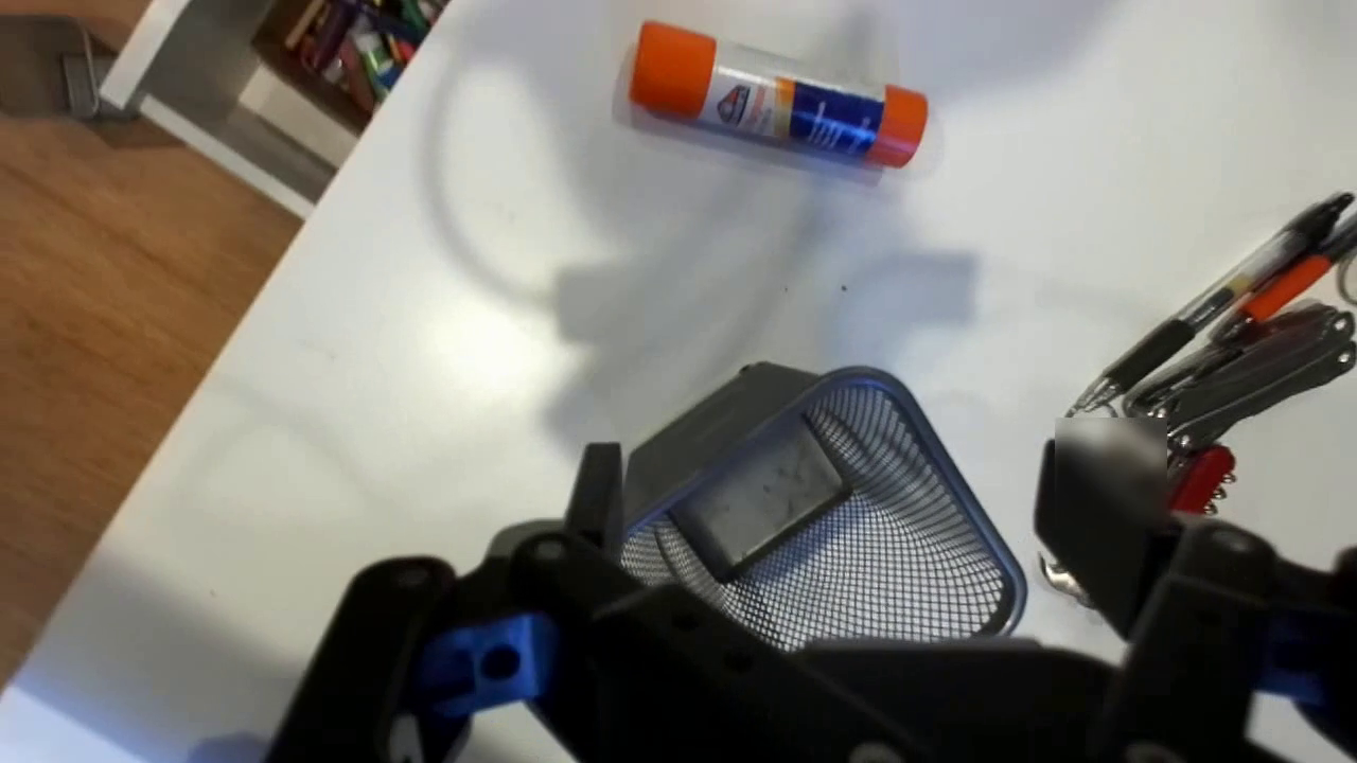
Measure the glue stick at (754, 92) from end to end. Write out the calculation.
Physical size ≈ 10.4 cm
Opposite edges: (635, 61), (920, 137)
Size in pixels = √((920 - 635)² + (137 - 61)²) = 295 px
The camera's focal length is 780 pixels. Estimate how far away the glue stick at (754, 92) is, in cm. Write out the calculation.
Distance = focal length × physical size / size in pixels = 780 × 10.4 / 295 = 27.5 cm
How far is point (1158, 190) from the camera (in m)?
0.321
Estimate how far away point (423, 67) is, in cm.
28.0
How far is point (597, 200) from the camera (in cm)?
29.5
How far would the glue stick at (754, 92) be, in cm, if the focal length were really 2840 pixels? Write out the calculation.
Distance = focal length × physical size / size in pixels = 2840 × 10.4 / 295 = 100.1 cm
